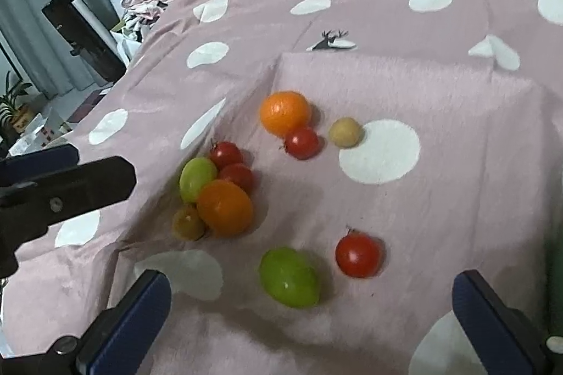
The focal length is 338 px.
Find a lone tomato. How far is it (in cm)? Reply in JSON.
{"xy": [357, 255], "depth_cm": 19.9}
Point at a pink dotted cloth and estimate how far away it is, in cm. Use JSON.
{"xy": [423, 0], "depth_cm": 43.9}
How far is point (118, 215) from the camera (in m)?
0.296
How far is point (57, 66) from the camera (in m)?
1.627
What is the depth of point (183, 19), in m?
0.572
